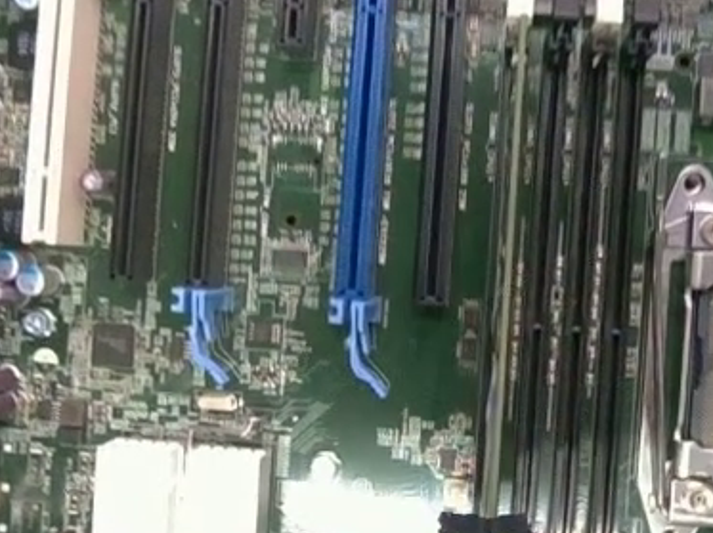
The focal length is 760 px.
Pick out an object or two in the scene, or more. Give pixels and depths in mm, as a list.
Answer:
- ram (501, 272): 197 mm

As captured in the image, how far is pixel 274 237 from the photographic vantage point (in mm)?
209

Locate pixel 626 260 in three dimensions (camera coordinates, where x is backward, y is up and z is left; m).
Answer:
(-0.191, 0.002, -0.071)

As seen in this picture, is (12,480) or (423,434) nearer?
(423,434)

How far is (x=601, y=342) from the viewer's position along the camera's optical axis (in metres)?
0.192

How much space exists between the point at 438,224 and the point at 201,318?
0.066 meters

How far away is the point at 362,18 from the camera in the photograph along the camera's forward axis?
0.647ft

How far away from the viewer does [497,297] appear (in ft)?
0.645

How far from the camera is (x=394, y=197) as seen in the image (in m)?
0.203

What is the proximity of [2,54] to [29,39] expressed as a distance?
11 millimetres

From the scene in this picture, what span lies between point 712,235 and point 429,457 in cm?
9.4

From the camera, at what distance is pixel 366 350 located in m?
0.193

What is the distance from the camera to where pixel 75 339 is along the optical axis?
8.61 inches

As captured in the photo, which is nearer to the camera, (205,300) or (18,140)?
(205,300)

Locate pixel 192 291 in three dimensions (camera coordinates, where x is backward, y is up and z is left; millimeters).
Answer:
(-199, -6, 41)

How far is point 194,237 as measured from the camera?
0.679 ft
